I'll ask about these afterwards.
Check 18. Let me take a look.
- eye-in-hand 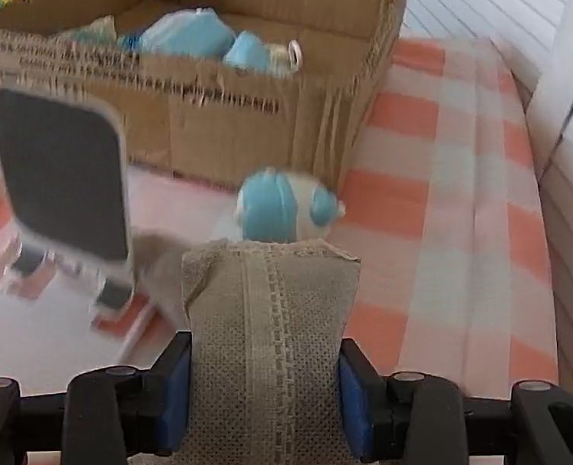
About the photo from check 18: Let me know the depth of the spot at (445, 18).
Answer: Estimated at 68.4 cm.
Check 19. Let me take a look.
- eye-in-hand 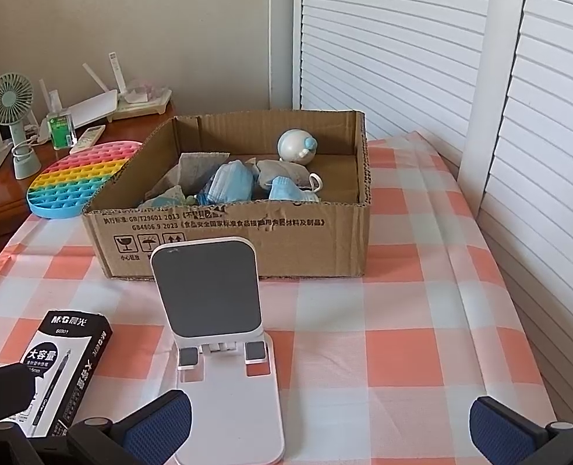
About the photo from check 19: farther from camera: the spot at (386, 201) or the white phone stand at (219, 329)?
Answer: It's the spot at (386, 201).
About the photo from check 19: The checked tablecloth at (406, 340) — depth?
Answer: Depth: 31.8 cm.
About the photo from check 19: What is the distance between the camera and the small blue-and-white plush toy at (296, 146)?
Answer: It's 51.0 cm away.
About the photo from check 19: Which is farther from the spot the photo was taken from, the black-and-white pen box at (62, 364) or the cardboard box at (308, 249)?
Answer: The cardboard box.
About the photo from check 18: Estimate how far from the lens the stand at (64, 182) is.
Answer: Approximately 21.4 cm.
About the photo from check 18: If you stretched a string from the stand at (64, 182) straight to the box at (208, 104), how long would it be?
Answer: Approximately 10.6 cm.
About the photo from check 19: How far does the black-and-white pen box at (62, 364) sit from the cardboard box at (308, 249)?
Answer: approx 22.1 cm
